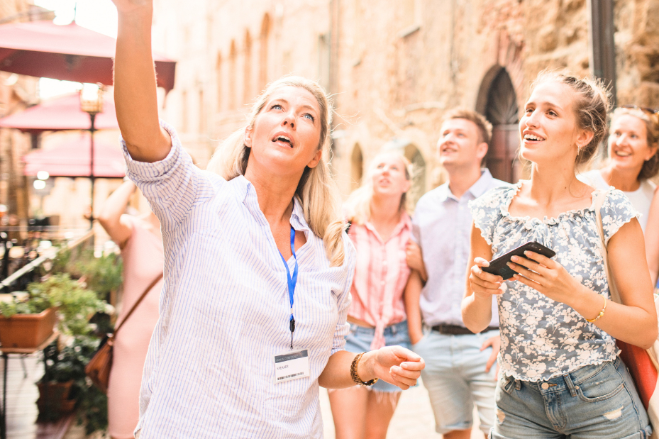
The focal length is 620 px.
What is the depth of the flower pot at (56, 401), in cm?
448.0
